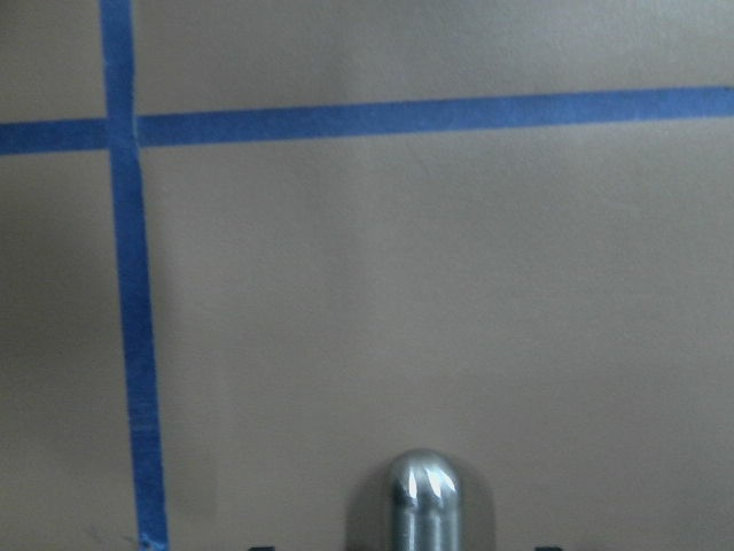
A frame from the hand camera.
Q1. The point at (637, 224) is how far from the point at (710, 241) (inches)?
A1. About 1 in.

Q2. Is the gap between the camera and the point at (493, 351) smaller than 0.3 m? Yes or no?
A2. Yes.

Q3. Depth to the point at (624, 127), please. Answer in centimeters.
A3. About 17 cm.

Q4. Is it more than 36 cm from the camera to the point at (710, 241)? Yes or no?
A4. No.

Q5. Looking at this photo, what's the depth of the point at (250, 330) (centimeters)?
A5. About 17 cm.

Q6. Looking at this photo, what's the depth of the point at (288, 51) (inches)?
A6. About 6 in.

